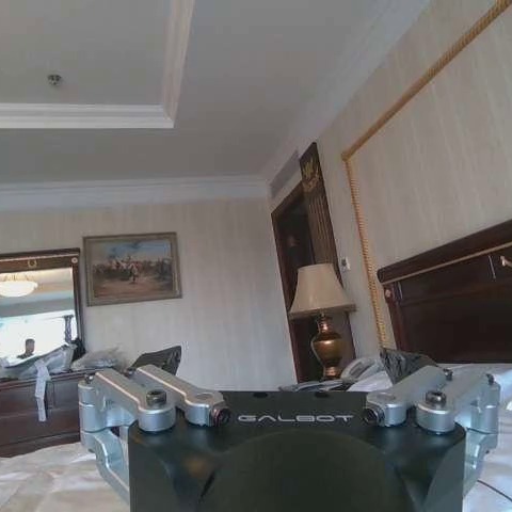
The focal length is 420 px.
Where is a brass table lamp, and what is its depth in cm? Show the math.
Position in the image: (321, 296)
Edges: (300, 269), (343, 351)
Apparent span = sqrt((343 - 300)^2 + (351 - 269)^2) = 93 px
Real span: about 59.1 cm
Distance from the camera = focal length * real span / apparent span = 420 * 59.1 / 93 = 266.9 cm
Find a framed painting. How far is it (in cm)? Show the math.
Position in the image: (129, 267)
Edges: (86, 271), (178, 265)
Apparent span = sqrt((178 - 86)^2 + (271 - 265)^2) = 92 px
Real span: about 79.7 cm
Distance from the camera = focal length * real span / apparent span = 420 * 79.7 / 92 = 363.8 cm
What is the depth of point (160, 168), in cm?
370.4
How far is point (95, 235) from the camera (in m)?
3.70
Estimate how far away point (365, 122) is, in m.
2.47
